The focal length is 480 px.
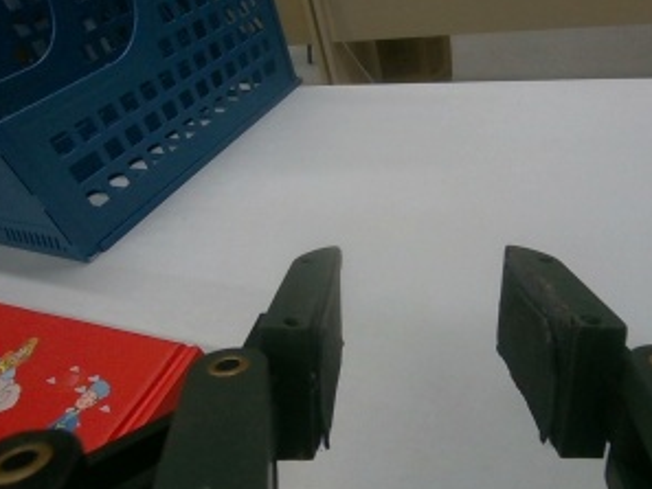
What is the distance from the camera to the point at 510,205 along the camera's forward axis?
254 mm

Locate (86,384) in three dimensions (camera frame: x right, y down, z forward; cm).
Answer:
(-7.7, 4.6, 16.3)

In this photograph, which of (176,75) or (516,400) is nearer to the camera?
(516,400)

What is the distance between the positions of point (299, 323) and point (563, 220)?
0.671ft

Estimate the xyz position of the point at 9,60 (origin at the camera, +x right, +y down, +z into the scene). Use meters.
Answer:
(-0.251, -0.148, 0.413)

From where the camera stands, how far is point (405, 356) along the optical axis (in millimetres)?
196

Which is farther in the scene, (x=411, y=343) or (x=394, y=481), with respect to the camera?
(x=411, y=343)

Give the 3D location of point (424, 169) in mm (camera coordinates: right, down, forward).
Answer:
(63, -48, 300)

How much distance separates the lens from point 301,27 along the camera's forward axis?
167.2cm

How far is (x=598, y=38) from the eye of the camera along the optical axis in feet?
6.534

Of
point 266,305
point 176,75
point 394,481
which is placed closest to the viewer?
point 394,481

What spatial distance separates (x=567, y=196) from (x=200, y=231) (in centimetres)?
21.8

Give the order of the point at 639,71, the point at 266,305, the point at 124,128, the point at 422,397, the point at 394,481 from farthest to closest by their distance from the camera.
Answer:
1. the point at 639,71
2. the point at 124,128
3. the point at 266,305
4. the point at 422,397
5. the point at 394,481

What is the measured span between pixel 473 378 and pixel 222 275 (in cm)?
14.7

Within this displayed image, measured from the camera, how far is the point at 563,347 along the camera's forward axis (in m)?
0.070

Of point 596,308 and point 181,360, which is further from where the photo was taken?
point 181,360

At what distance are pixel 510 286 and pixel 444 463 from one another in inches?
3.78

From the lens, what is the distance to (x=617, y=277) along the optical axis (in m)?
0.198

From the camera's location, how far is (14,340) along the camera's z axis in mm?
190

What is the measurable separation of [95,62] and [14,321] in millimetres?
255

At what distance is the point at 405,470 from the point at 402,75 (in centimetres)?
194.0

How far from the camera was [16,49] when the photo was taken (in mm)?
415

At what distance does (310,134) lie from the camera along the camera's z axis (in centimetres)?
37.8
